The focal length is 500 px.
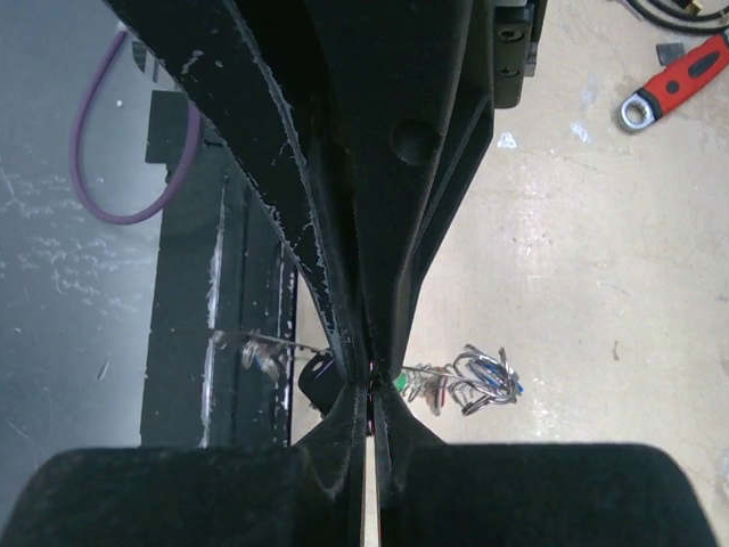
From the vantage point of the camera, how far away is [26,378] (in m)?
0.379

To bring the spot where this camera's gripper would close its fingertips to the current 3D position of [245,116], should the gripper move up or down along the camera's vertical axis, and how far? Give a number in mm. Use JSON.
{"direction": "up", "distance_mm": 55}

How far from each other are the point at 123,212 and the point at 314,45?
37.4 centimetres

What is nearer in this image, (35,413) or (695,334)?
(35,413)

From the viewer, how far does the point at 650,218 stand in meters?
0.432

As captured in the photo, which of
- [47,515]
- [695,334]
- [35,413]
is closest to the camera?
[47,515]

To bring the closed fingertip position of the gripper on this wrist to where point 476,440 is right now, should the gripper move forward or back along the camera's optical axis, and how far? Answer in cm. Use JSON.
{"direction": "forward", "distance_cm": 24.2}

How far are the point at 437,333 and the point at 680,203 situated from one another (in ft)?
0.831

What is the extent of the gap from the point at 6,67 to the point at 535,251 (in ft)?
1.564

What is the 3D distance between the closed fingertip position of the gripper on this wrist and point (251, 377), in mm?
263

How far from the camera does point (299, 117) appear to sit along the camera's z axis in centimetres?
8.5

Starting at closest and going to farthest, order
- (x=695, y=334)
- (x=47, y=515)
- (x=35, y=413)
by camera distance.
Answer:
(x=47, y=515) < (x=35, y=413) < (x=695, y=334)

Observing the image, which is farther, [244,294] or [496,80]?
[244,294]

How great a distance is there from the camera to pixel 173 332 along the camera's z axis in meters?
0.390

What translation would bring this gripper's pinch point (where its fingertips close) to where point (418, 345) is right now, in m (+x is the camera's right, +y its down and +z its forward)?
(0.042, 0.031, 0.255)

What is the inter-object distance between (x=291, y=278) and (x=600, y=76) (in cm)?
34.2

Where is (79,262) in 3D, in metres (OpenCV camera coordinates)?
(-0.227, -0.008, 0.397)

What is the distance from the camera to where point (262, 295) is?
1.320 ft

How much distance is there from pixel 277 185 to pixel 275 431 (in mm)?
323

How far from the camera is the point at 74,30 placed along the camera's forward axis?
1.426 ft

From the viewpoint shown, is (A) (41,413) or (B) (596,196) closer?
(A) (41,413)

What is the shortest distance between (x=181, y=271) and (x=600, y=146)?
15.00 inches

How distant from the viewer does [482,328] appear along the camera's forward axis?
40.7 cm

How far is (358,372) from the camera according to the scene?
13.3cm

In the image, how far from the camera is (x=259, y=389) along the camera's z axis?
38.8cm

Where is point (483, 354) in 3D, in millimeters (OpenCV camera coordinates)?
(98, 67, 403)

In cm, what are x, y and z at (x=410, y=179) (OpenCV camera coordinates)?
(0.8, -1.7, 8.7)
